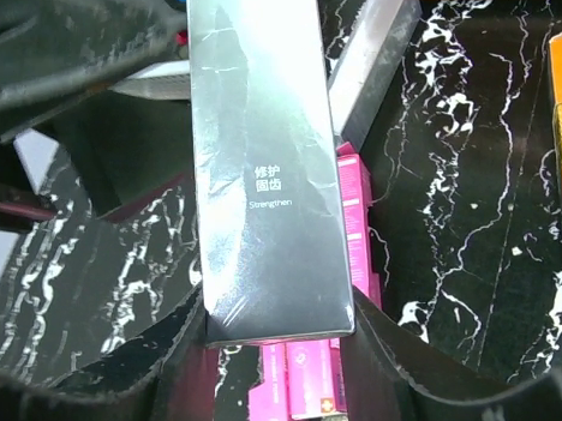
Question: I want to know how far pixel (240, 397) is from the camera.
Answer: About 0.402 meters from the camera.

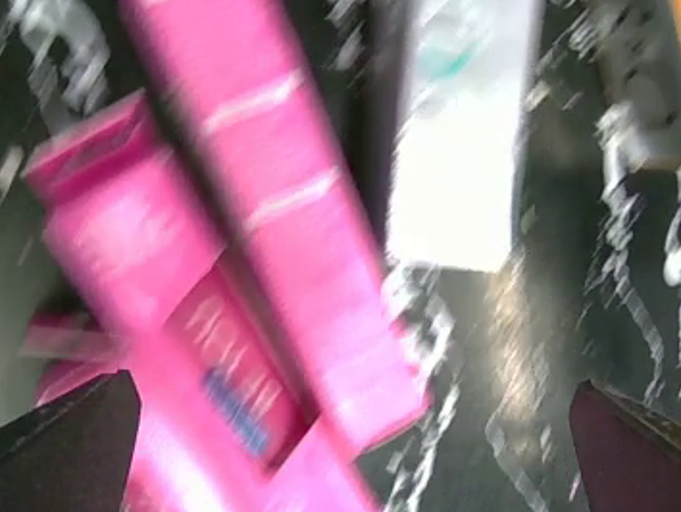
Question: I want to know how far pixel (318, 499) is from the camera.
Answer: About 0.244 meters from the camera.

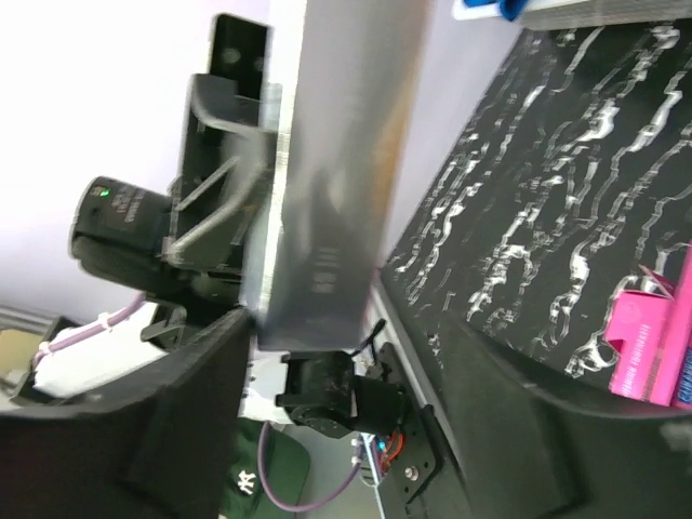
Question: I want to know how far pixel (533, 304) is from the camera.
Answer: About 0.388 meters from the camera.

